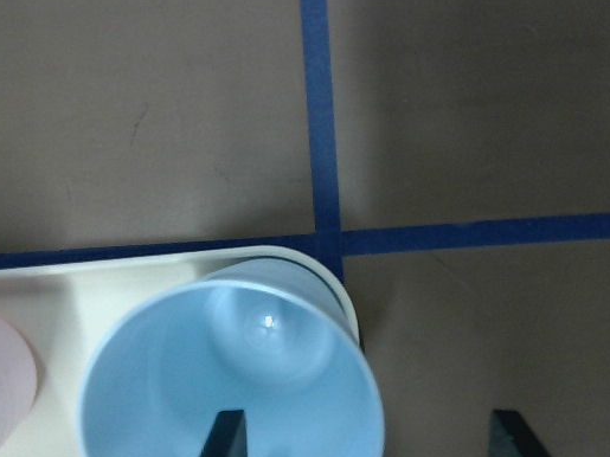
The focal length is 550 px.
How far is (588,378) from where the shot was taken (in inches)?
8.52

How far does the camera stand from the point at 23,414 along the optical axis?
0.221 m

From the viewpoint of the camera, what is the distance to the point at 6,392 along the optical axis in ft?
0.661

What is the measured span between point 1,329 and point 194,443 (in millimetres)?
92

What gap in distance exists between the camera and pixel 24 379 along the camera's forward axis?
0.707ft

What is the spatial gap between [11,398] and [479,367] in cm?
17.8

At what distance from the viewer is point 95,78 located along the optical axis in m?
0.211

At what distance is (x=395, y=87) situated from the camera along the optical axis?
0.205 meters

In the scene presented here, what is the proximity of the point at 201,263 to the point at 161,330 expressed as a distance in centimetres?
4.1

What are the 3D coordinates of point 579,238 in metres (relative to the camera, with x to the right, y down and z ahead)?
(0.107, 0.004, 0.209)

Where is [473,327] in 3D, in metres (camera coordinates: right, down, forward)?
(0.067, 0.040, 0.216)

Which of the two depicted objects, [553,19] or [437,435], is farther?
[437,435]

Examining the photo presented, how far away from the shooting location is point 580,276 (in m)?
0.211

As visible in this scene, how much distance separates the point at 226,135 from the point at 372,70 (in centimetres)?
6.0

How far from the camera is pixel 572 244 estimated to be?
0.686 feet

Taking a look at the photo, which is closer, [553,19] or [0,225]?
[553,19]

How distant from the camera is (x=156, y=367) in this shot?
179mm

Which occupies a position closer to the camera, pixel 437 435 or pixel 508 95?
pixel 508 95

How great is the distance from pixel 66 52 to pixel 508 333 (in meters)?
0.201

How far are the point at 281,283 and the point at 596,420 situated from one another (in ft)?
0.504

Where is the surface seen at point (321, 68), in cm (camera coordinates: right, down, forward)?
(0.6, -6.0, 20.6)
